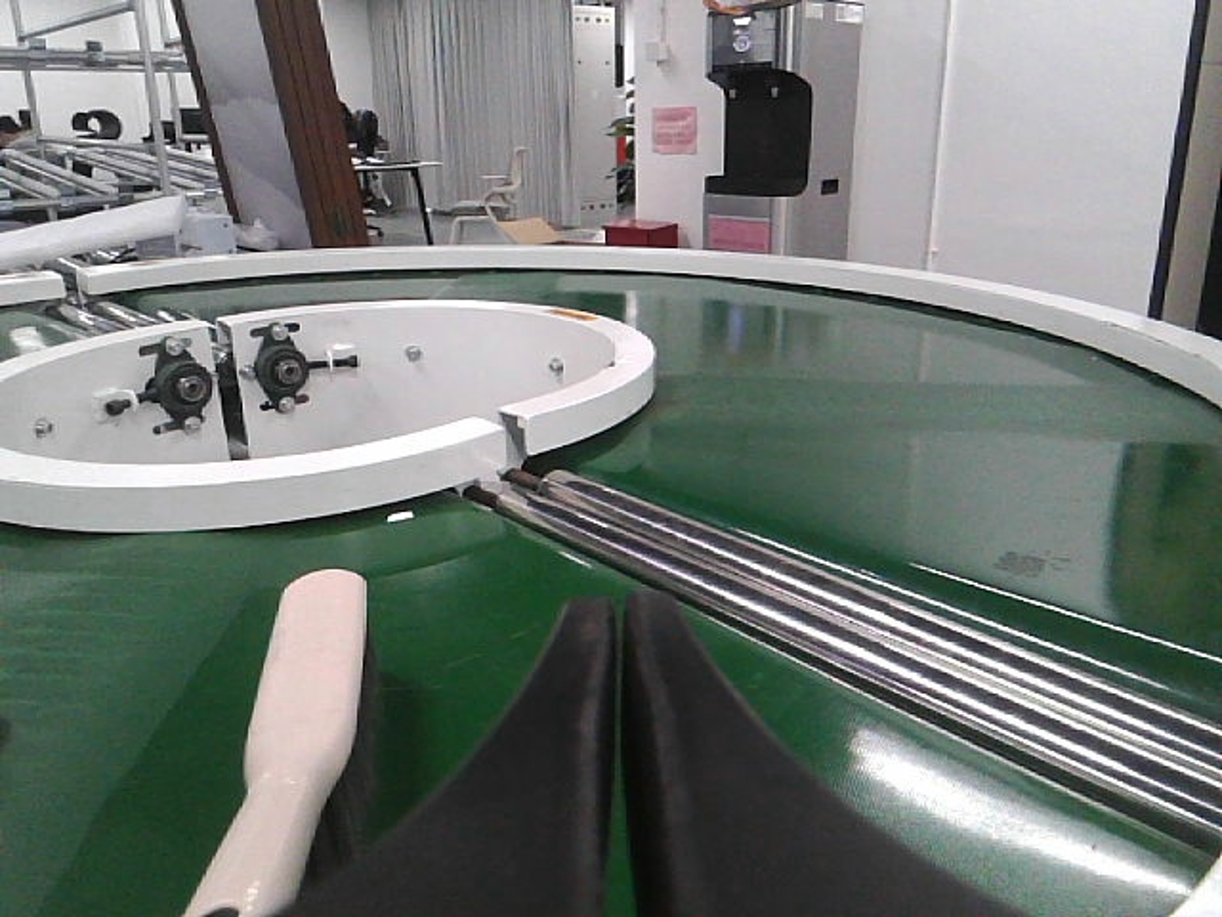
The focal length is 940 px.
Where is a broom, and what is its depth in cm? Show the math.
Pixel: (304, 707)
Endpoints: (247, 737), (344, 767)
Apparent size = sqrt((344 - 247)^2 + (767 - 737)^2) = 102 px
True size ≈ 3.6 cm
Distance = focal length * true size / apparent size = 940 * 3.6 / 102 = 33.2 cm
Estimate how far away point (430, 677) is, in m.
0.459
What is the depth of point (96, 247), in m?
1.796
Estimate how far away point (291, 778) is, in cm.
29.8
